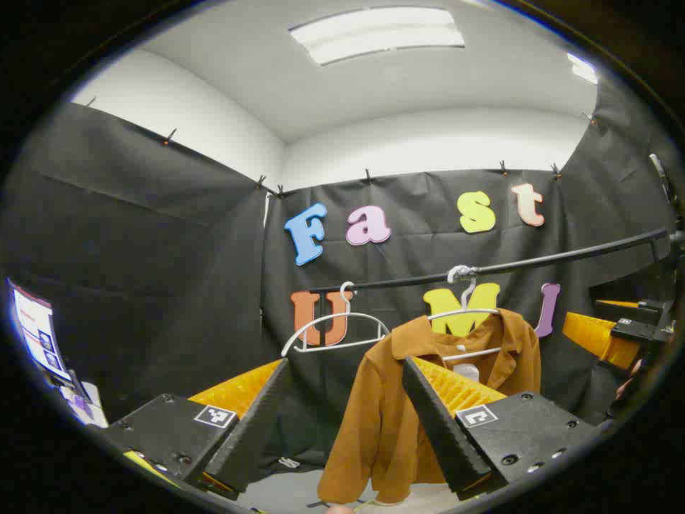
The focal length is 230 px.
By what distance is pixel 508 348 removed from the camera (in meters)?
0.288

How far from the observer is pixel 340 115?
200.9 centimetres

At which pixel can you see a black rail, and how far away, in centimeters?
(536,261), 26.5 centimeters

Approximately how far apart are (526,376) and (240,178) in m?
1.503

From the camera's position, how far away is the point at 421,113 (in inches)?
71.26

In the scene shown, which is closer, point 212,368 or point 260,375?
point 260,375

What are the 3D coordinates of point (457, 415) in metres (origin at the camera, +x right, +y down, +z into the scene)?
(0.044, 0.069, 0.059)

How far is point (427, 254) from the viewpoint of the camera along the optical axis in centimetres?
92.5

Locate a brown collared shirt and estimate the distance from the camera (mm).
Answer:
(379,421), 313 mm

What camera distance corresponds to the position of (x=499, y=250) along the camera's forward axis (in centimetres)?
79.1

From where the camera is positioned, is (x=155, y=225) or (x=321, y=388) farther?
(x=321, y=388)

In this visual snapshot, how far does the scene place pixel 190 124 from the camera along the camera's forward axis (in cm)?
122.9

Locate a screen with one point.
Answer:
(41, 335)

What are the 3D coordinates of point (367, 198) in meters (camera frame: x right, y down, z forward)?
(0.128, -0.340, 1.131)

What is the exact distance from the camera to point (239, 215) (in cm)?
111.4

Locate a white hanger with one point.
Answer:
(465, 310)

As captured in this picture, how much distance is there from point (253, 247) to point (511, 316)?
1.156 meters

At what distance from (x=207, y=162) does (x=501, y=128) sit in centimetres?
228.4

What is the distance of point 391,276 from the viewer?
95.9cm

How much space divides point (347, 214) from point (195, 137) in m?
1.471

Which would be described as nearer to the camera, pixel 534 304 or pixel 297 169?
pixel 534 304
